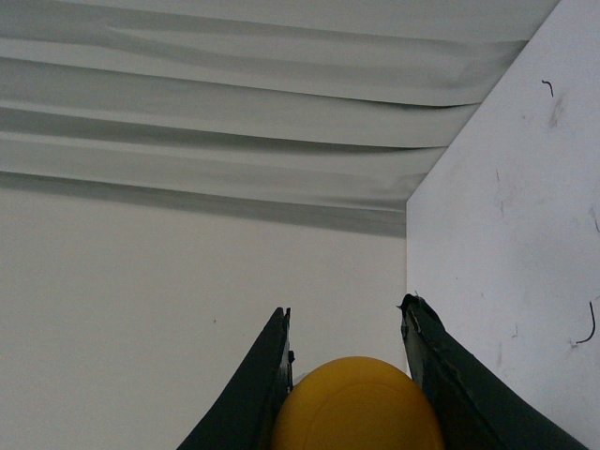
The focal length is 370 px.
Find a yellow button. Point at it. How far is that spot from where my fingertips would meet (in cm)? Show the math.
Where the fingertips would meet: at (330, 313), depth ≈ 10.0 cm
Yellow button: at (354, 403), depth ≈ 7.2 cm
Forward = object depth - fingertip depth = 7.2 - 10.0 = -2.8 cm
Right of the fingertips ≈ 0.3 cm
Down from the fingertips ≈ 1.1 cm
Distance = √(forward² + right² + down²) = √((-2.8)² + 0.3² + 1.1²) = 3.0 cm
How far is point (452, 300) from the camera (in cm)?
61.2
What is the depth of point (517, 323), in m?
0.436
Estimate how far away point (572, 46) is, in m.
0.386
